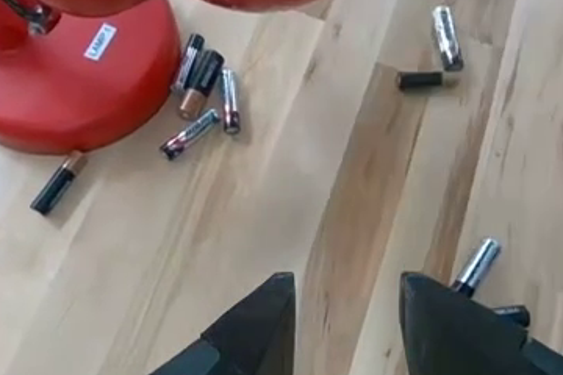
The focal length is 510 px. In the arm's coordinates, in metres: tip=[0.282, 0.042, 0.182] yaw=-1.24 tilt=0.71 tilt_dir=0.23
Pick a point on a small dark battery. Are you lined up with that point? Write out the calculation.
Small dark battery: pixel (63, 175)
Spot straight below the gripper: (298, 361)
Gap right in the image ≈ -0.141 m
Gap up in the image ≈ 0.103 m
Image right, in the arm's axes = (cos(yaw), sin(yaw)) = (cos(-1.24), sin(-1.24)) = (0.325, -0.946)
Image up, in the arm's axes = (-sin(yaw), cos(yaw)) = (0.946, 0.325)
Move = gap right × image right + gap up × image up = -0.141 × (0.325, -0.946) + 0.103 × (0.946, 0.325) = (0.052, 0.167) m
Goal = tip + move = (0.282, 0.042) + (0.052, 0.167) = (0.334, 0.209) m
Distance to move = √(0.052² + 0.167²) = 0.175 m
Lined up (within 0.02 m)? 0.175 ≥ 0.02, so no
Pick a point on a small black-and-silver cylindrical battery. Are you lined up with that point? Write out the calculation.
Small black-and-silver cylindrical battery: pixel (171, 149)
Spot straight below the gripper: (298, 361)
Gap right in the image ≈ -0.080 m
Gap up in the image ≈ 0.125 m
Image right, in the arm's axes = (cos(yaw), sin(yaw)) = (cos(-1.24), sin(-1.24)) = (0.325, -0.946)
Image up, in the arm's axes = (-sin(yaw), cos(yaw)) = (0.946, 0.325)
Move = gap right × image right + gap up × image up = -0.080 × (0.325, -0.946) + 0.125 × (0.946, 0.325) = (0.092, 0.116) m
Goal = tip + move = (0.282, 0.042) + (0.092, 0.116) = (0.374, 0.158) m
Distance to move = √(0.092² + 0.116²) = 0.148 m
Lined up (within 0.02 m)? 0.148 ≥ 0.02, so no
